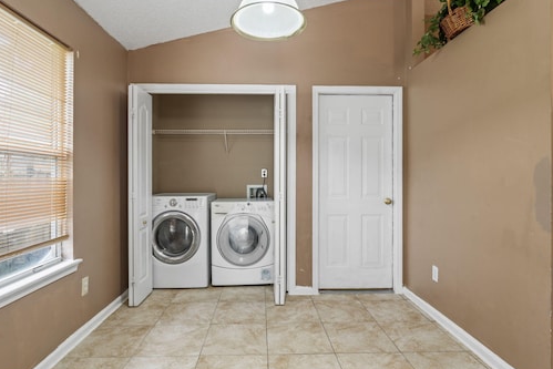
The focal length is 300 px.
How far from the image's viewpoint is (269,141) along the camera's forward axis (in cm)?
359

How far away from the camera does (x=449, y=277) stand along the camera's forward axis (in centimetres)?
231

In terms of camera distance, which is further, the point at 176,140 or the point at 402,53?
the point at 176,140

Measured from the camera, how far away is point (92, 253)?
230cm

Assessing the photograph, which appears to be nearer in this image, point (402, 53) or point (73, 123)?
point (73, 123)

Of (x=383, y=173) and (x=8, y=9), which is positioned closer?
(x=8, y=9)

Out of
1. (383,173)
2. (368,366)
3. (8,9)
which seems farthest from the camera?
(383,173)

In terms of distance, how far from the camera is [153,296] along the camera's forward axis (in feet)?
9.60

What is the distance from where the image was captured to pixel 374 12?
2.98 meters

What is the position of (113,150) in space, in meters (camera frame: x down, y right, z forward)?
(-0.30, -1.42, 2.60)

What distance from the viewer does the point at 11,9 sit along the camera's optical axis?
1.50 m

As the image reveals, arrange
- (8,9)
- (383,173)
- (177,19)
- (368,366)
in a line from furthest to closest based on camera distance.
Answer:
(383,173), (177,19), (368,366), (8,9)

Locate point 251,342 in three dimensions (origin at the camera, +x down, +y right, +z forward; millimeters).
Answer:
(1100, -180, 2143)

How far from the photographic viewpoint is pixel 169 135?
353 cm

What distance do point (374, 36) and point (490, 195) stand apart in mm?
1933

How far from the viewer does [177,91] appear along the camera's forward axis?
287 centimetres

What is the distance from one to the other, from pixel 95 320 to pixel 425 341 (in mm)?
2424

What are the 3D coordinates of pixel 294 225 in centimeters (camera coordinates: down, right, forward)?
(40, 17, 298)

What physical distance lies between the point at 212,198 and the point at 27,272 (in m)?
1.76

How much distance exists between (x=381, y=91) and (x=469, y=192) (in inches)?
53.5

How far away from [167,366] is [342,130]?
2.42 metres

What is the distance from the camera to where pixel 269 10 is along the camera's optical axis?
146 centimetres

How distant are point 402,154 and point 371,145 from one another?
31 cm
